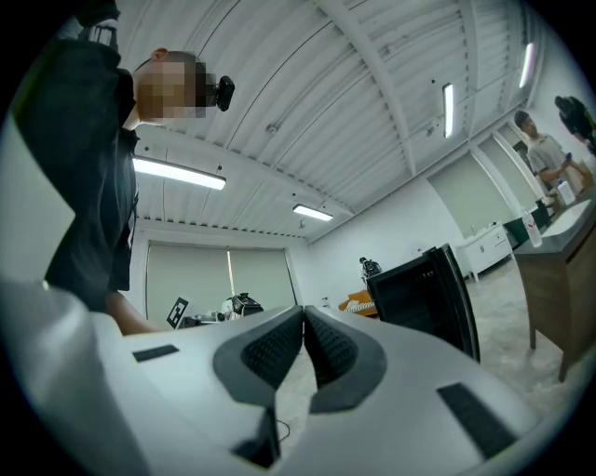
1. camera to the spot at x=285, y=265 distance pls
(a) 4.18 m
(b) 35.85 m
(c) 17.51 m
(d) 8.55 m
a
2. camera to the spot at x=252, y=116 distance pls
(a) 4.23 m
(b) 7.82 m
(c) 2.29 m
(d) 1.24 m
d
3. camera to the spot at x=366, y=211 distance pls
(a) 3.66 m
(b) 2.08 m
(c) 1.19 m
a
